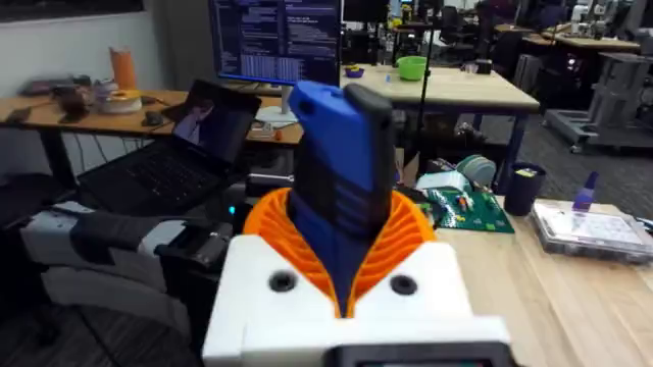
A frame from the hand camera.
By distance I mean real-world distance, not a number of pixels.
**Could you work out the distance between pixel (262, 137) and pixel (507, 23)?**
5.98 m

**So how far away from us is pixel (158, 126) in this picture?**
1.59 m

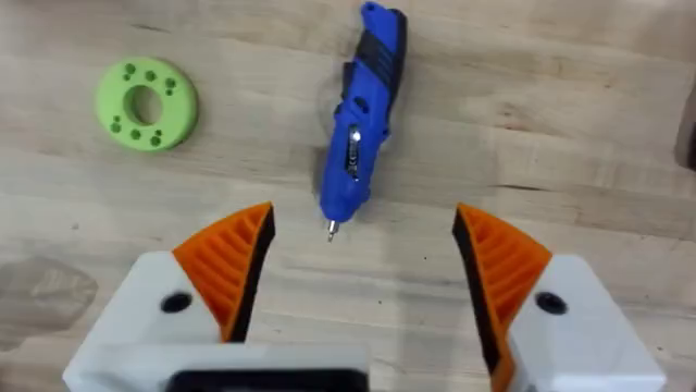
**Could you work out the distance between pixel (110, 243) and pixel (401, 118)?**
0.34 m

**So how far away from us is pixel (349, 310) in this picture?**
0.45 m

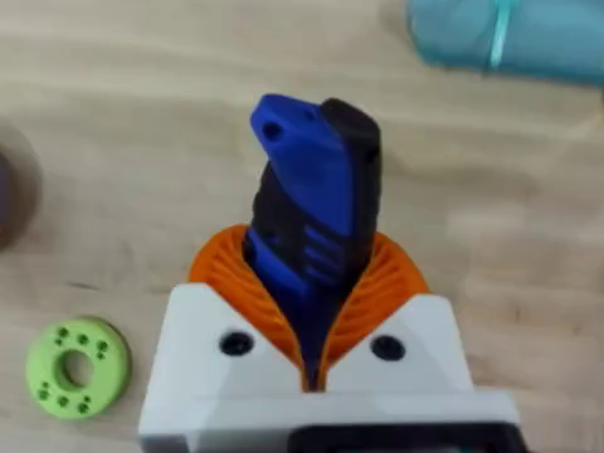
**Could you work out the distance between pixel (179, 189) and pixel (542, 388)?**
0.39 m

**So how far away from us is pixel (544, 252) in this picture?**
0.42 m

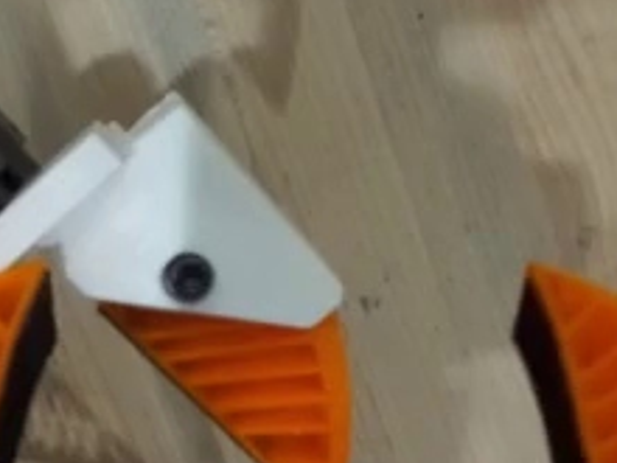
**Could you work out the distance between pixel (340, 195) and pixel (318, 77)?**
0.04 m

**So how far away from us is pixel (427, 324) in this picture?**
0.39 m

